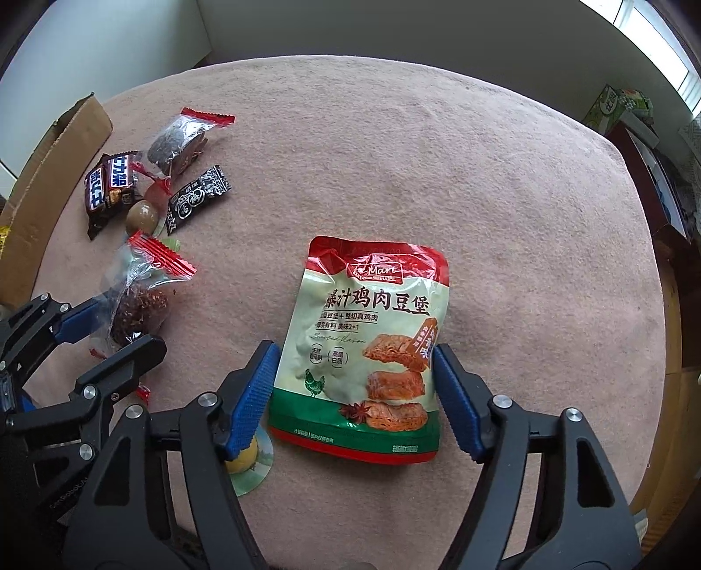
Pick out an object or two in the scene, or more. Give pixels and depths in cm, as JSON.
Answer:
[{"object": "red-green pouch", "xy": [371, 341], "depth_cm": 10.3}, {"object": "round desk", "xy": [437, 153], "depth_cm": 16.0}]

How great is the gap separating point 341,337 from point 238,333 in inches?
2.08

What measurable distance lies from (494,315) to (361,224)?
85 mm

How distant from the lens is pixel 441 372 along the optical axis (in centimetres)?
9.6

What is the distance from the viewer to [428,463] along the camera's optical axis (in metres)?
0.10

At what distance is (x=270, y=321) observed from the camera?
0.403ft

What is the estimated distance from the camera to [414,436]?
89 mm

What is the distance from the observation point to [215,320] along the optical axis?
0.12 m

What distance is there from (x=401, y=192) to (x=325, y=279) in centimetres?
7.1

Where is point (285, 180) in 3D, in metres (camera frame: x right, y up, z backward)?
(-0.040, 0.058, -0.153)

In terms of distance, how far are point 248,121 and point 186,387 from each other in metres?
0.19

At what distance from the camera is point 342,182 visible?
0.15 meters

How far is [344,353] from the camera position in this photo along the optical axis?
0.10 metres

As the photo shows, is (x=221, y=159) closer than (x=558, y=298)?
No

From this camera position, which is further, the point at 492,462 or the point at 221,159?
the point at 221,159

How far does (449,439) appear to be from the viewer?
4.05 inches

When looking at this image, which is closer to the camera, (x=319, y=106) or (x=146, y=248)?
(x=146, y=248)

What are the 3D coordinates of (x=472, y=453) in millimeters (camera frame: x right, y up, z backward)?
(35, -51, -61)
